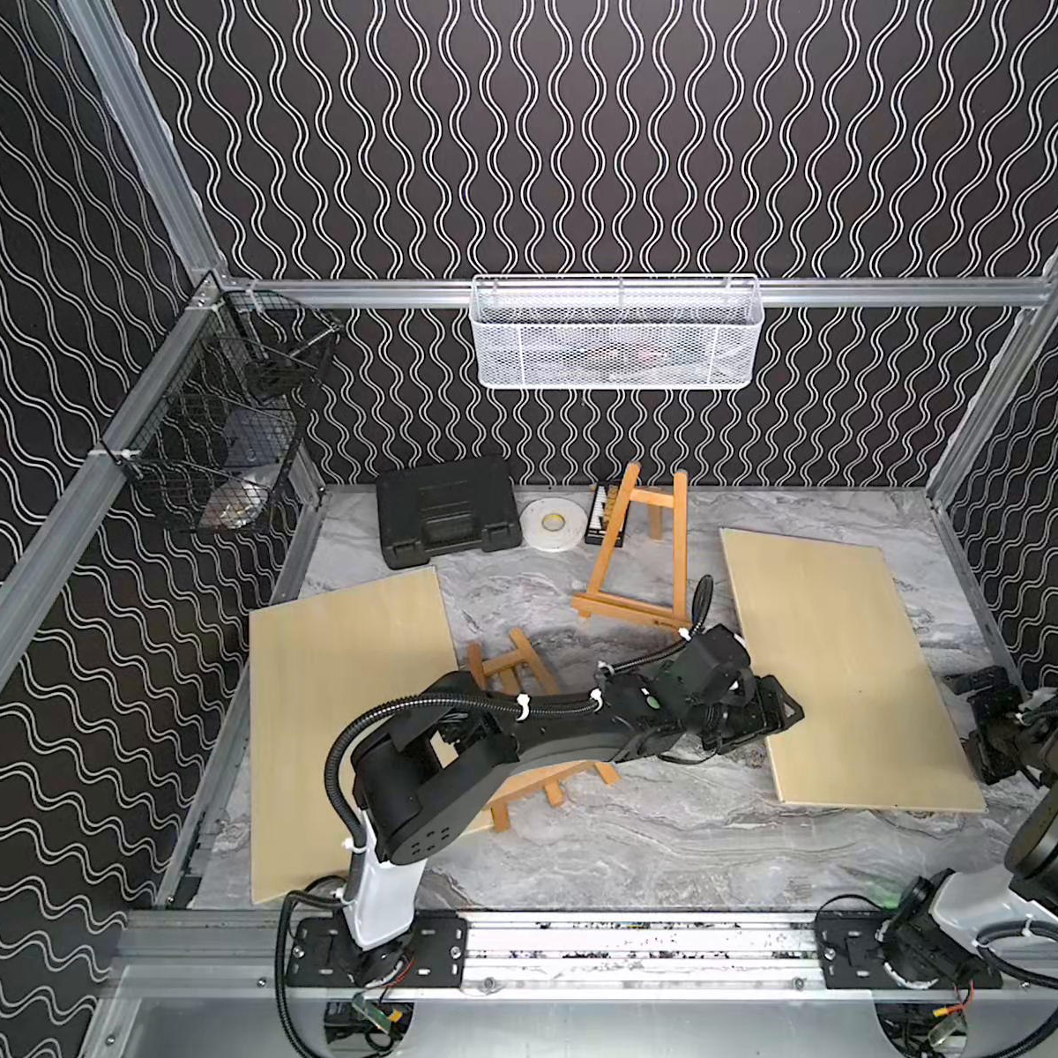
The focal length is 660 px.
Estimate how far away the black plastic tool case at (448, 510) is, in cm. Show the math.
Edges: (381, 523), (515, 498)
Actual span ≈ 23.1 cm
Apparent span = √((515 − 381)² + (523 − 498)²) = 136 px
Depth = focal length × actual span ÷ apparent span = 660 × 23.1 ÷ 136 = 112.1 cm
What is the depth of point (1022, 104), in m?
0.787
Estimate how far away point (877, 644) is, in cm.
103.0
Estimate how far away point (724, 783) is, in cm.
89.2
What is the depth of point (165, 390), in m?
0.791
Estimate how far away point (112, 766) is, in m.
0.755
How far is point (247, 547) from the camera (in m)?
1.065
